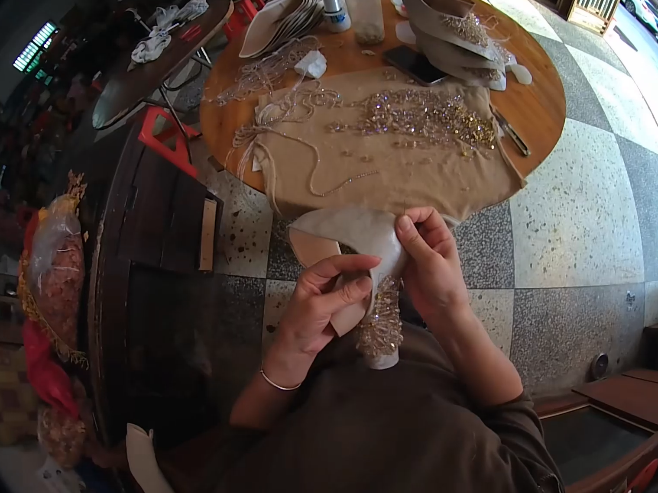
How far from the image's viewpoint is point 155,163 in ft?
2.301

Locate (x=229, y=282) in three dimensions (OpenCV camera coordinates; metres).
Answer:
(-0.476, 0.174, 1.203)

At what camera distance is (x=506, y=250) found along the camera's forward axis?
94.4 centimetres

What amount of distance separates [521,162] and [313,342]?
422 millimetres

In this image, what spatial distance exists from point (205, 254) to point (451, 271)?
102.3cm

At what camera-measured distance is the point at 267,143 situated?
0.451 m

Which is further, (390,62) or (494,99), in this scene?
(390,62)

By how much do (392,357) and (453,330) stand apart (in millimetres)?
78

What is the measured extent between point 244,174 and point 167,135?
1.751 meters

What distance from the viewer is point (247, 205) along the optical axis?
4.143ft

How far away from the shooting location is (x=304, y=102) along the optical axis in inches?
17.89

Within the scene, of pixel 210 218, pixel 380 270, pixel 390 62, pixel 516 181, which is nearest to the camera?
pixel 380 270

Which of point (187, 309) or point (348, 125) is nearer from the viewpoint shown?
point (348, 125)

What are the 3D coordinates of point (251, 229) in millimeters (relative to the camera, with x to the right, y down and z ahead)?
(-369, -79, 1240)

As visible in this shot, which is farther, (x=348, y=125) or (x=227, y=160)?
(x=227, y=160)

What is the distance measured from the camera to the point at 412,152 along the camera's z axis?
1.274 feet

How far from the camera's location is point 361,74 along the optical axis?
44.2 centimetres

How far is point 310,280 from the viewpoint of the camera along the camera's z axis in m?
0.272

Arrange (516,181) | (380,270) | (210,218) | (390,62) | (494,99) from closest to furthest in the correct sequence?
(380,270), (516,181), (494,99), (390,62), (210,218)

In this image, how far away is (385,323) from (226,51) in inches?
33.73

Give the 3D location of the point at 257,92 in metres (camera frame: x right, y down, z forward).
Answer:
(-0.162, -0.348, 0.513)

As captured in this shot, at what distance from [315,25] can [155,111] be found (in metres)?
1.048

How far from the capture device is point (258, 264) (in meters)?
1.196
